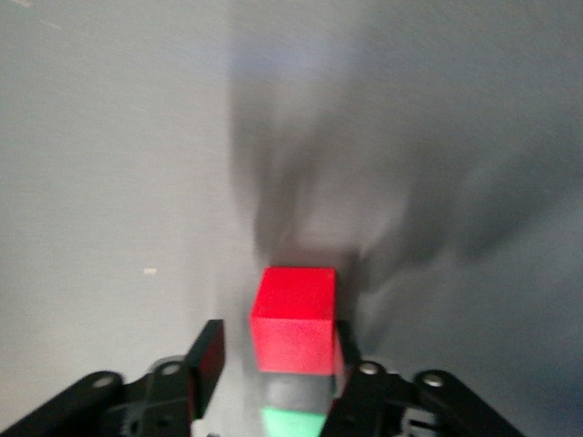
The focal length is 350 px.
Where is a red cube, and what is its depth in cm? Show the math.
Pixel: (292, 313)
Endpoints: (292, 372), (293, 267)
Size in the image = sqrt((293 - 292)^2 + (372 - 267)^2) = 105 px
Real size ≈ 4.5 cm
Distance = focal length * real size / size in the image = 350 * 4.5 / 105 = 15.0 cm
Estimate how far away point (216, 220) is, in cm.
16.5
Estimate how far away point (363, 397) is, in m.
0.10
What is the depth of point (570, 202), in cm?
13.3
